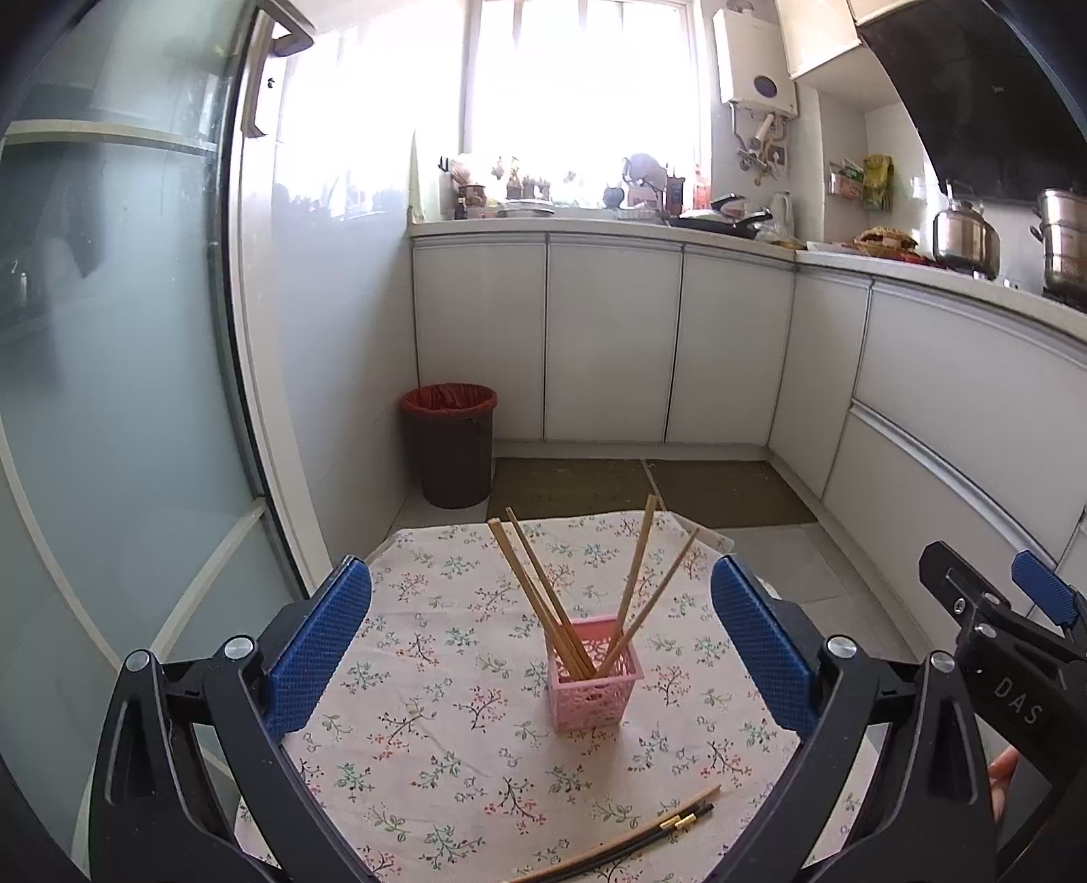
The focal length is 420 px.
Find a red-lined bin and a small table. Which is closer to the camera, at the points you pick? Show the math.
Red-lined bin: at (450, 454), depth ≈ 108.5 cm
Small table: at (435, 748), depth ≈ 32.0 cm
Depths: 32.0 < 108.5
Answer: small table
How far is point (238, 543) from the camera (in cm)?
32.4
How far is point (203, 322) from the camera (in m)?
0.273
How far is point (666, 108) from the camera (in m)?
1.373
